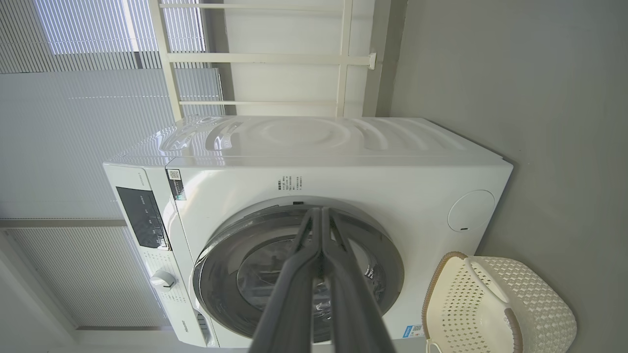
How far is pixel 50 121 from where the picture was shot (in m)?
1.092

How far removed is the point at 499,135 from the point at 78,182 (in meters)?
1.786

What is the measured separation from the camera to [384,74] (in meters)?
0.974

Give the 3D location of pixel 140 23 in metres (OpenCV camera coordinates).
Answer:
(-0.713, -0.631, 0.973)

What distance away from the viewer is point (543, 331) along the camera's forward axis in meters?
0.311

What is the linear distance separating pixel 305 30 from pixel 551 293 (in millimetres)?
1071

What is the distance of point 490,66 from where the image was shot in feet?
1.701

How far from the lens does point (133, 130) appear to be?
1.137 meters

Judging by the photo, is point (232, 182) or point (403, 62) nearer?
point (232, 182)

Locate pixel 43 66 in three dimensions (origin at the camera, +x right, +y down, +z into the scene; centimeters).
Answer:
(-118.7, -47.7, 99.7)

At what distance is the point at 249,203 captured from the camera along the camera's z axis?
16.70 inches

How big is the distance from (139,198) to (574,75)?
747mm

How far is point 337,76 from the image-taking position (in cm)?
107.0

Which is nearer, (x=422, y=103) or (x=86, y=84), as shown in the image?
(x=422, y=103)

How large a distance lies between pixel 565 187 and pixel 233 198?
0.555 m

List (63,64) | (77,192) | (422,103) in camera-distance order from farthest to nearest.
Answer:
(77,192), (63,64), (422,103)

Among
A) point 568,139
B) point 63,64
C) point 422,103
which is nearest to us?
point 568,139

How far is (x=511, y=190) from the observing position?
0.471 m

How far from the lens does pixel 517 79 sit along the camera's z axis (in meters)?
0.452

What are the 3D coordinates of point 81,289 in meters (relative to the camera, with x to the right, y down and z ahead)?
(-1.550, 0.783, 1.545)

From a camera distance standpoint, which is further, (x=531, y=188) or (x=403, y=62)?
(x=403, y=62)

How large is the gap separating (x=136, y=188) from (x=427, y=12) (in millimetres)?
940

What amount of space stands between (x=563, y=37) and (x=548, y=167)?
0.701 feet
